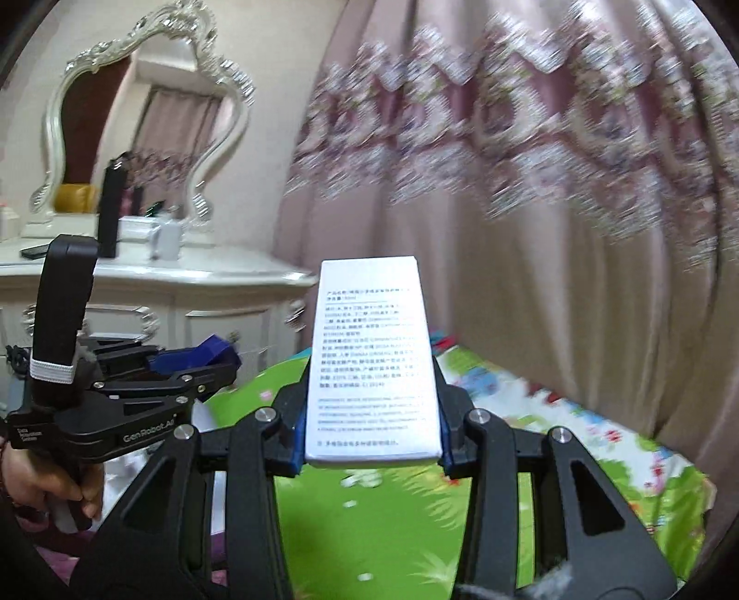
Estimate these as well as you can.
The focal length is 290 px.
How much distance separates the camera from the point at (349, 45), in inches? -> roughly 33.4 inches
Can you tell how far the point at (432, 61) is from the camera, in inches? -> roughly 24.9 inches
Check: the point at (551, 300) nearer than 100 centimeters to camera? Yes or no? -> yes
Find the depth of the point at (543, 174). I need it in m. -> roughly 0.520 meters
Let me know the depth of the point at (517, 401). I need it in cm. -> roughly 59.2 centimeters
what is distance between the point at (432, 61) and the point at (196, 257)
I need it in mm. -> roughly 868 millimeters
